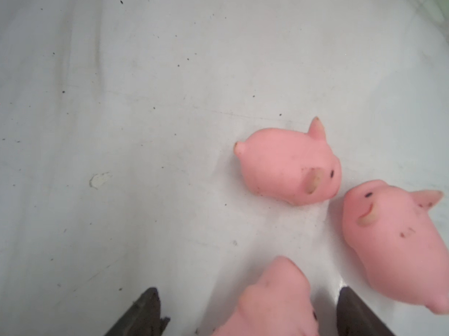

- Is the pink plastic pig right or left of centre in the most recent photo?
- right
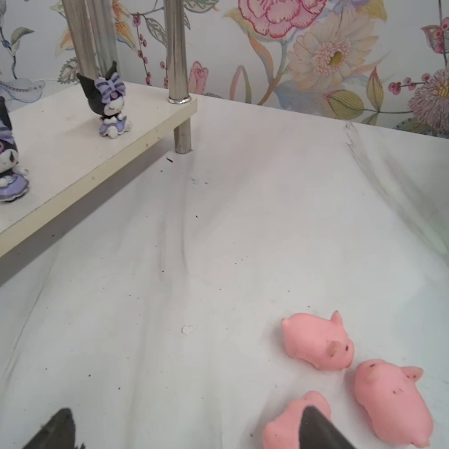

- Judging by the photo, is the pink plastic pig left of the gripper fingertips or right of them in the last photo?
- right
